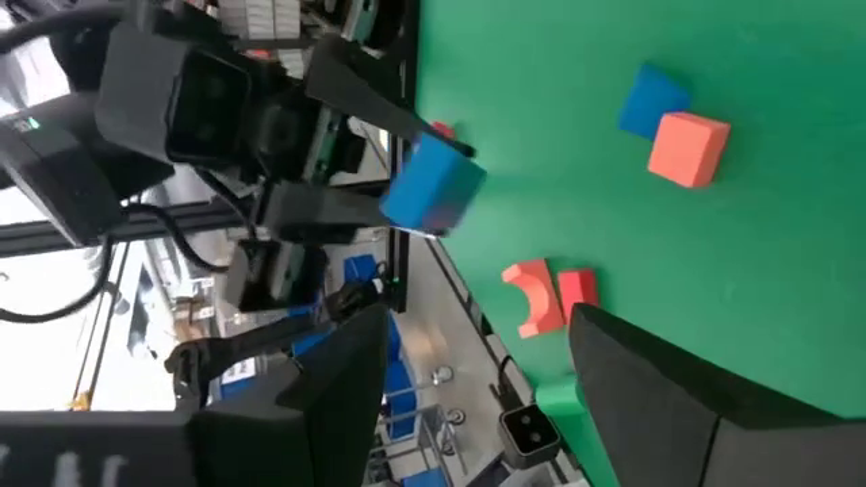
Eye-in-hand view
Does a move to the right take the gripper away from the small blue cube at pixel column 652, row 98?
[A] No
[B] Yes
=> [A]
Which lateral direction increases the gripper's distance from the pink cube at pixel column 688, row 146?
[A] right
[B] left
=> [B]
Which vertical image direction should the gripper follow to line up with the pink cube at pixel column 688, row 146?
[A] up
[B] down
=> [A]
Can you tell me whether the gripper should move up or down in the image to get closer to the small blue cube at pixel column 652, row 98?
[A] down
[B] up
=> [B]
